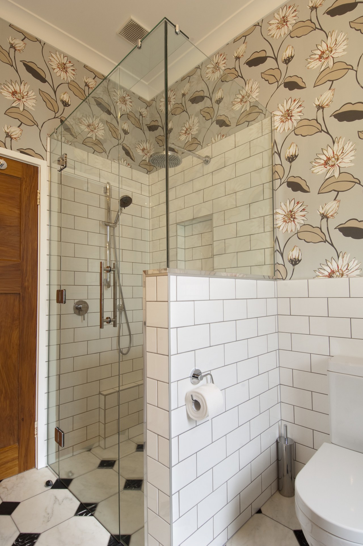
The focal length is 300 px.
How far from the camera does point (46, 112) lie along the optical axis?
2.18 m

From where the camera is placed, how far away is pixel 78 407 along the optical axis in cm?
168

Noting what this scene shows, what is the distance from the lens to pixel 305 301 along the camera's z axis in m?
1.68

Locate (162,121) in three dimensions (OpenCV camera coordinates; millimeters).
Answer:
(-73, -593, 1163)

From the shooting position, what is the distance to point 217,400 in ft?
3.69

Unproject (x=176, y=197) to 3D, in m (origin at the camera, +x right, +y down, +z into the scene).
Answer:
(-0.02, -0.30, 1.20)

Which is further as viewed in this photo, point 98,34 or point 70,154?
point 98,34

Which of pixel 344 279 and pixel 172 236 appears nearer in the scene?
pixel 172 236

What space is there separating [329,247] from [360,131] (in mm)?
602

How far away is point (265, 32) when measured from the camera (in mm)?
1970

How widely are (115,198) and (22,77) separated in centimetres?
147

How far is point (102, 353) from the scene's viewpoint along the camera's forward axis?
1.47 metres

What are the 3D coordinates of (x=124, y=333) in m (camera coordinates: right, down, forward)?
(-0.25, 0.27, 1.30)

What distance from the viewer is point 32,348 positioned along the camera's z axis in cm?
202

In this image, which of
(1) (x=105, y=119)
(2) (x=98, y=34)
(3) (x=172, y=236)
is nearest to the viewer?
(3) (x=172, y=236)

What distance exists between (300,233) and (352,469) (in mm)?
1155

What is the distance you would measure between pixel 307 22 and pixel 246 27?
50 centimetres

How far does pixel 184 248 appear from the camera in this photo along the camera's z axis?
1222 millimetres

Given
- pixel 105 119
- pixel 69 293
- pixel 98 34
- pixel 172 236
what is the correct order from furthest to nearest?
pixel 98 34 > pixel 69 293 > pixel 105 119 > pixel 172 236

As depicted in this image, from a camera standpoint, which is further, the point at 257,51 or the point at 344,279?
the point at 257,51

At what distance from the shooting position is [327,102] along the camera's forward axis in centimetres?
164

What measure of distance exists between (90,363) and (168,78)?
139 centimetres

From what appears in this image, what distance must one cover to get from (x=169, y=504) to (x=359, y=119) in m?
1.94
